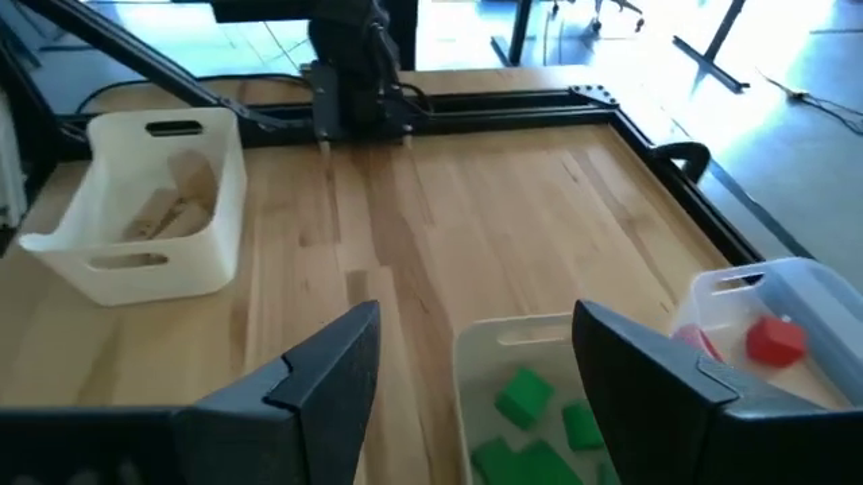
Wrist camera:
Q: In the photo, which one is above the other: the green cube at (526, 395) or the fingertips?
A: The fingertips appear above the green cube at (526, 395) in the photo.
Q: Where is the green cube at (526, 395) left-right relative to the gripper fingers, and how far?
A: That's 5.2 cm right.
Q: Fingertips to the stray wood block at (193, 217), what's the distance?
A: It's 41.4 cm.
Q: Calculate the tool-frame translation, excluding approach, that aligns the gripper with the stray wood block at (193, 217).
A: Go 25.6 cm left and 7.2 cm down.
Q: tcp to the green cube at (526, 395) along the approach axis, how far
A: 16.6 cm forward.
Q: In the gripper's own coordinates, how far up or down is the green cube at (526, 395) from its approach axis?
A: You'd move 16.2 cm down.
